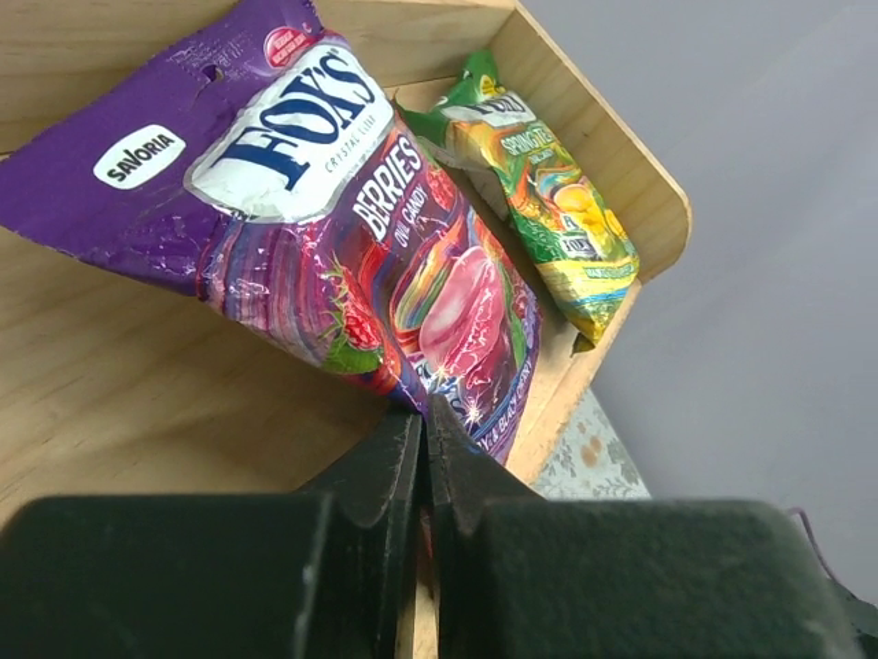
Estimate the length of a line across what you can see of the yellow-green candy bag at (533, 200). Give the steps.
Physical span ≈ 14.0 cm
Edges: (453, 90), (615, 311)
Span in the image = √((615 − 453)² + (311 − 90)²) = 274 px
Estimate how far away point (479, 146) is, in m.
0.238
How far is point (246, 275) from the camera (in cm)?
10.1
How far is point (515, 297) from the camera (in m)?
0.173
